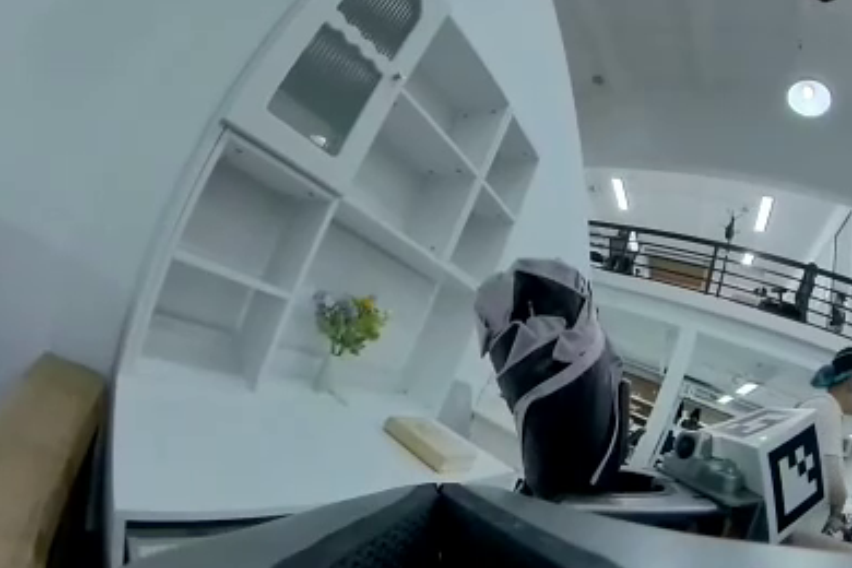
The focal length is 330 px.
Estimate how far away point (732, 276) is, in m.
4.073
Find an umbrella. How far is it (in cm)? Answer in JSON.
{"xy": [558, 392], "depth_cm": 17.6}
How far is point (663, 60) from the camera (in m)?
3.509
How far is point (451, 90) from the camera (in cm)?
110.0
